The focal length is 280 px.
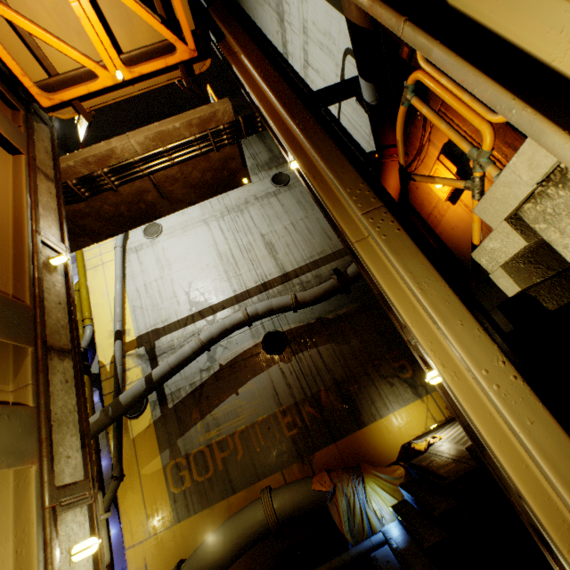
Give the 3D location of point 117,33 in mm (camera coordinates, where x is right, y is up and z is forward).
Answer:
(-2467, 3697, 4188)

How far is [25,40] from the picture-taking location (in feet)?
12.3

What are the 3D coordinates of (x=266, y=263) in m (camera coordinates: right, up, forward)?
(-0.67, 0.81, 10.52)

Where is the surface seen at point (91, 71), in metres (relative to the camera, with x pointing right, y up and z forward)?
(-2.87, 3.16, 4.22)

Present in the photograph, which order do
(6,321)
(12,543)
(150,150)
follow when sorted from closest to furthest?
(12,543) < (6,321) < (150,150)

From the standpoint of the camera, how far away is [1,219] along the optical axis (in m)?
3.27

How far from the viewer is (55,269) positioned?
3.68 meters

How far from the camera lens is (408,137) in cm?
557

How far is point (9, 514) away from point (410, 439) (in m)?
8.24

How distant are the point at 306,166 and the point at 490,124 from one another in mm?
1795

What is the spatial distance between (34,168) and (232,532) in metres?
7.80

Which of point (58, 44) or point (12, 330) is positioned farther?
point (58, 44)

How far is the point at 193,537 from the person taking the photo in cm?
726

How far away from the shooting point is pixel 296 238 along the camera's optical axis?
10.9 meters

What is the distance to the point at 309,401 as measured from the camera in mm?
8391

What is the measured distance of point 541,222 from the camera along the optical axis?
197 centimetres

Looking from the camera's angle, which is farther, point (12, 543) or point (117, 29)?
point (117, 29)

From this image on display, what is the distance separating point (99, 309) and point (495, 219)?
461 inches

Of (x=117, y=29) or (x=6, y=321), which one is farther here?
(x=117, y=29)

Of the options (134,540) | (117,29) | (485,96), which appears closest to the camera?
(485,96)

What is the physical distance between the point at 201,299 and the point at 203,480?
5.40 meters

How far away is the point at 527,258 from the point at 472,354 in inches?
44.8

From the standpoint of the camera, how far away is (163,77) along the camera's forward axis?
4.86 m
